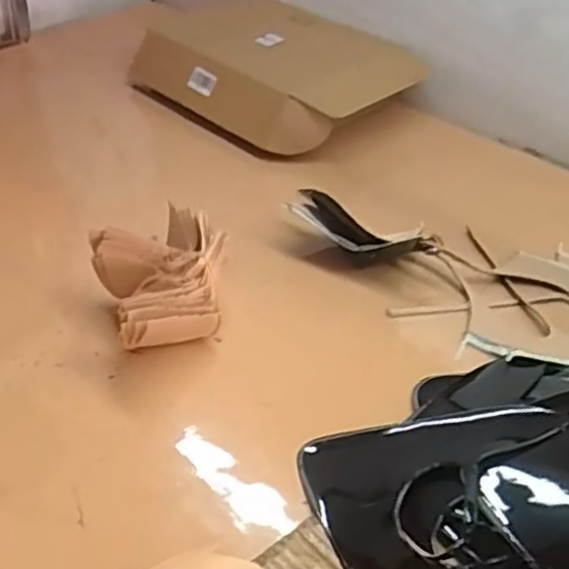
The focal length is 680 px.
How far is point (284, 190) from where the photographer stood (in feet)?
3.066

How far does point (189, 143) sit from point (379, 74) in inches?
11.94

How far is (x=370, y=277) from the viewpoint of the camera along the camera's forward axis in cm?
80.3

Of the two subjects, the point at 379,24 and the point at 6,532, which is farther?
the point at 379,24

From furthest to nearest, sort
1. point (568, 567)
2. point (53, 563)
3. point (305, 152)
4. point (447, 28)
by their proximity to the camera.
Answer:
1. point (447, 28)
2. point (305, 152)
3. point (568, 567)
4. point (53, 563)

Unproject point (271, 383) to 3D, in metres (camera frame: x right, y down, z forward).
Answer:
(-0.014, 0.096, 0.648)

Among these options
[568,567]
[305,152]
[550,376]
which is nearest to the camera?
[568,567]

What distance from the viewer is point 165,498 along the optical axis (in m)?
0.530

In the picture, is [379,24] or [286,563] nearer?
[286,563]

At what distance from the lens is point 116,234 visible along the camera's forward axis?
660 millimetres

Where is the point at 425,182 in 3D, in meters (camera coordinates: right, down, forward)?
(0.215, -0.156, 1.089)

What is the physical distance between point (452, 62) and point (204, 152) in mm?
413

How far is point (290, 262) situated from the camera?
2.715 ft

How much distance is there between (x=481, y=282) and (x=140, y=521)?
0.478 metres

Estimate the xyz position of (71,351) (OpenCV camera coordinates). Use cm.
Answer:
(-21.2, 6.7, 65.6)

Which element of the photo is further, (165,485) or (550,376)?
(550,376)

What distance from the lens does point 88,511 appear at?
51.5 cm

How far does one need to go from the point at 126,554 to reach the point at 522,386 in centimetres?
37.4

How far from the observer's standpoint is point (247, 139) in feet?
3.334

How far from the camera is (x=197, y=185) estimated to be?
1023 millimetres

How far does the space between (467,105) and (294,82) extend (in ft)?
0.906

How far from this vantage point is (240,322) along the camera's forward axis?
713mm

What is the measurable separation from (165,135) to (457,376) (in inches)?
26.19
